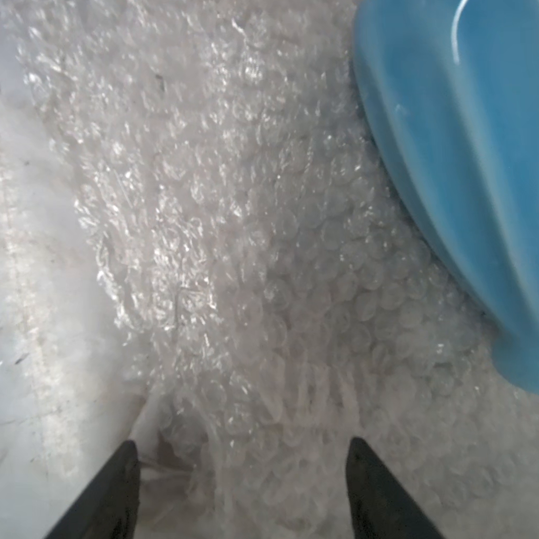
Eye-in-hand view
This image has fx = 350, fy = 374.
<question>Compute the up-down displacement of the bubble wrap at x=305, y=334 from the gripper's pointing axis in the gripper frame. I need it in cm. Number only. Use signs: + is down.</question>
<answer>-0.9</answer>
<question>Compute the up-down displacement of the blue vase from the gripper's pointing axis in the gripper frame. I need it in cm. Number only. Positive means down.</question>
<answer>-8.9</answer>
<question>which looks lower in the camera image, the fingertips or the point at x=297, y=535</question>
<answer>the point at x=297, y=535</answer>
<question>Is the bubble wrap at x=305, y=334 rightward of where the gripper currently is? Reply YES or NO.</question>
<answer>YES</answer>
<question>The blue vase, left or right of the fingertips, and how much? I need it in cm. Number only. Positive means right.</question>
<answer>+5.5</answer>
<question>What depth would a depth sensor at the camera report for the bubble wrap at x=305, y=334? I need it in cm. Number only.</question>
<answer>12.5</answer>
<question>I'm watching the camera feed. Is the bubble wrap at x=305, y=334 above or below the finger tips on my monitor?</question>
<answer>above</answer>
